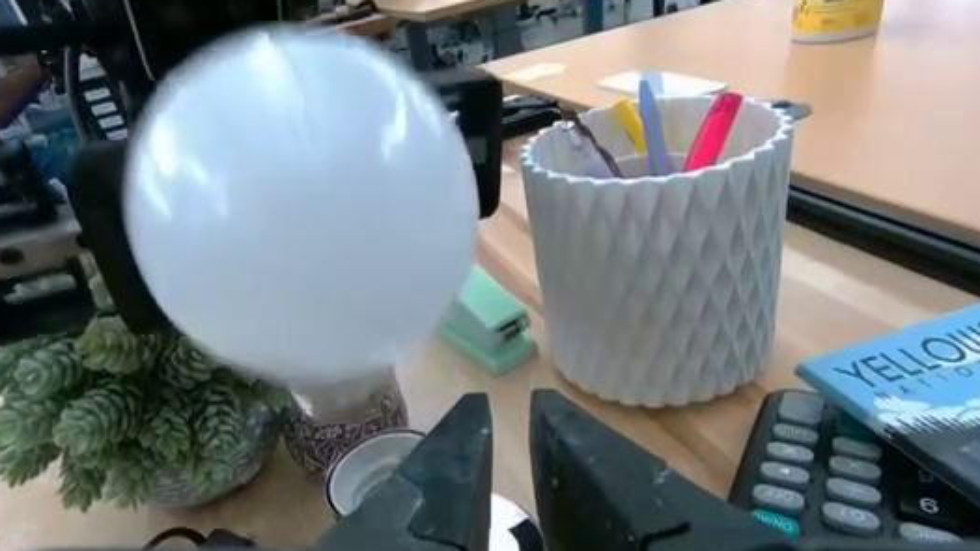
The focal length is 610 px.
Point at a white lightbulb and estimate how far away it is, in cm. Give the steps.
Position in the image: (303, 206)
Endpoints: (123, 202), (476, 213)
Span in pixels = sqrt((476 - 123)^2 + (213 - 202)^2) = 353 px
Real span: about 5.7 cm
Depth = focal length * real span / span in pixels = 610 * 5.7 / 353 = 9.8 cm
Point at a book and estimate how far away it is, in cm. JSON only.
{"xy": [943, 383], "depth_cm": 23.6}
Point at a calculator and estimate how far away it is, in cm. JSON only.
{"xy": [826, 482], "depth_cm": 21.6}
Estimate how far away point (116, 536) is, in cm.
29.6
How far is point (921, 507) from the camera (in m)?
0.20
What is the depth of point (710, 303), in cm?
25.8
